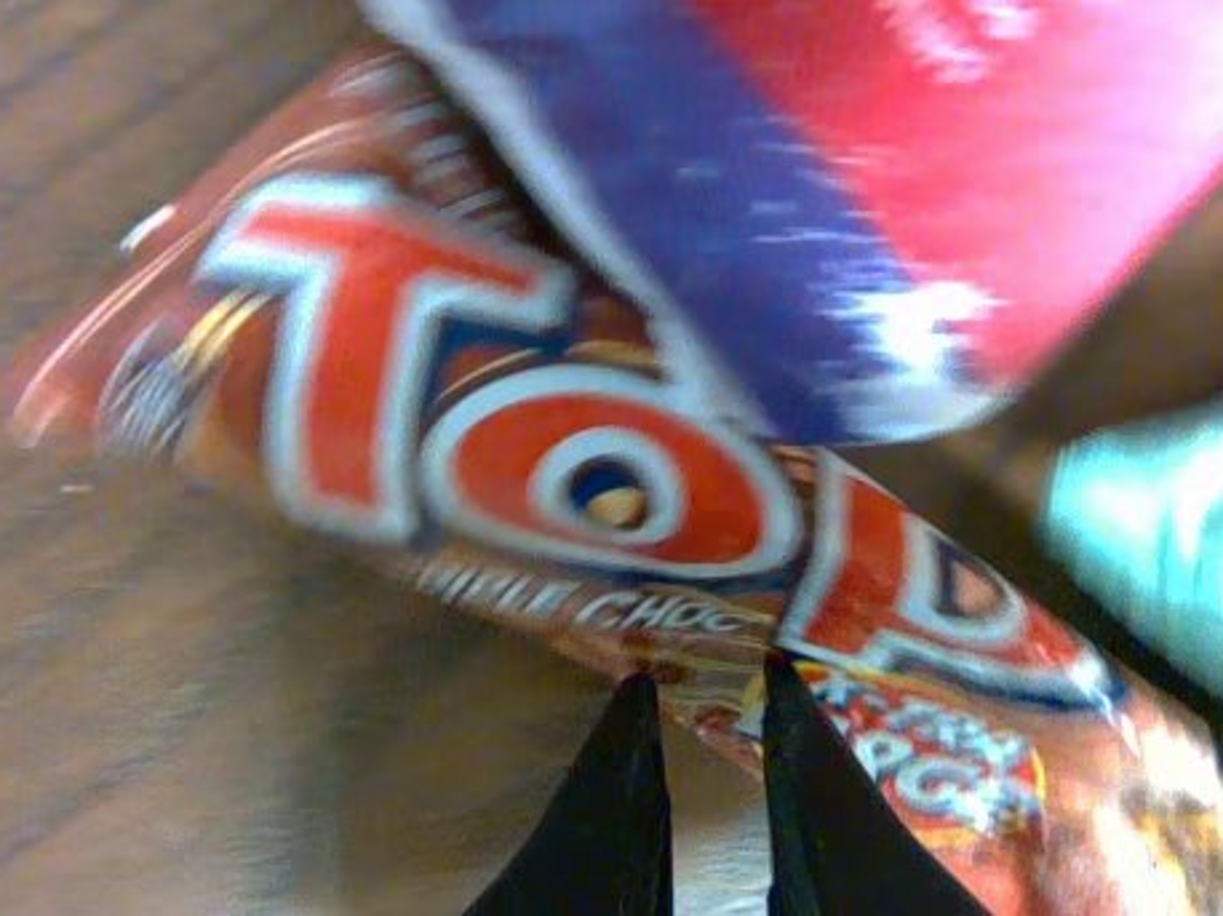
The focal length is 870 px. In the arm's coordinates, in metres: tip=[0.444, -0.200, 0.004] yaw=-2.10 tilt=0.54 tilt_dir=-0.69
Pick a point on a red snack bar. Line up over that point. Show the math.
Red snack bar: pixel (343, 351)
Going straight down, the gripper lands at: (687, 749)
Error right in the picture ≈ -0.035 m
Error up in the picture ≈ 0.041 m
Picture right, in the arm's axes = (cos(yaw), sin(yaw)) = (cos(-2.10), sin(-2.10)) = (-0.505, -0.863)
Picture up, in the arm's axes = (-sin(yaw), cos(yaw)) = (0.863, -0.505)
Move = error right × picture right + error up × picture up = -0.035 × (-0.505, -0.863) + 0.041 × (0.863, -0.505) = (0.053, 0.010) m
Goal = tip + move = (0.444, -0.200) + (0.053, 0.010) = (0.497, -0.190) m
Distance to move = √(0.053² + 0.010²) = 0.054 m
Lined up before the move (within 0.02 m)? 0.054 ≥ 0.02, so no
